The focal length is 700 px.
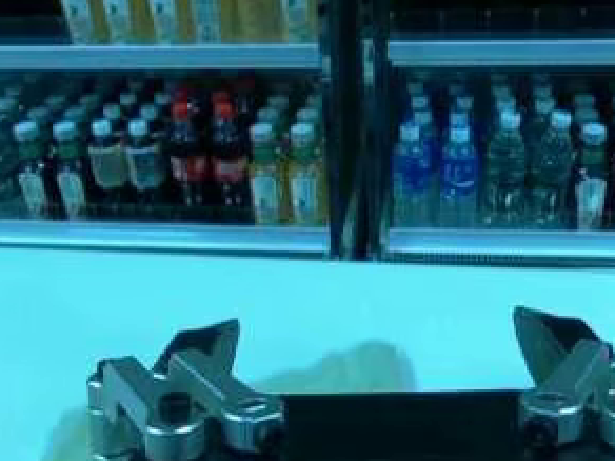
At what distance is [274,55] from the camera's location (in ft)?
3.566

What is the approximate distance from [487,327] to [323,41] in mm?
703

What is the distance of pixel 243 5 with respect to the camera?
109.3cm

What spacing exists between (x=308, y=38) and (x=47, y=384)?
0.830 metres

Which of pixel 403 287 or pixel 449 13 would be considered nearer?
pixel 403 287

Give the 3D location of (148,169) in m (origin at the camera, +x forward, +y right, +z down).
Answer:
(1.246, -0.276, -0.109)

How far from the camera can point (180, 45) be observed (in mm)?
1118

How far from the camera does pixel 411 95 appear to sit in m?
1.253

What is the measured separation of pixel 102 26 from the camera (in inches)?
45.31

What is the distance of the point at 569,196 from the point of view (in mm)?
1131

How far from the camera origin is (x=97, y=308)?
409 millimetres

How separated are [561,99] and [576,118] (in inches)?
4.08

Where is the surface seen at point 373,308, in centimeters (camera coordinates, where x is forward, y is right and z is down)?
(38.9, 3.7, 4.2)

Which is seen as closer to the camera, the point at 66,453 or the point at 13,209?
the point at 66,453

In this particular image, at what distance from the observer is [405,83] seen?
131.0cm

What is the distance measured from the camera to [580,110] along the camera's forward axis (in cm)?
113.6

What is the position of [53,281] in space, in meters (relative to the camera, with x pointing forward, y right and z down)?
(0.435, -0.151, 0.029)

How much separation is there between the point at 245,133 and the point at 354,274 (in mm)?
824

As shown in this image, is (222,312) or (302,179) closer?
(222,312)

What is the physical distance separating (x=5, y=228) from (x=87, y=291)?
0.979 meters

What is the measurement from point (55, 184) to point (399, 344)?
3.560ft
